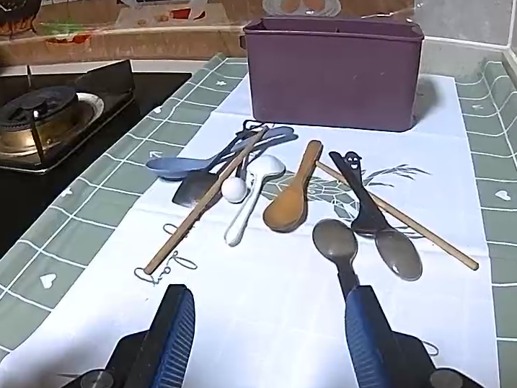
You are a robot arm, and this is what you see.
Q: The metal spoon at pixel (336, 241) won't move. To reach it, does the purple bin at pixel (320, 72) go up or down in the image?
A: down
Q: Based on the image, is the purple bin at pixel (320, 72) less than 300mm across?
A: yes
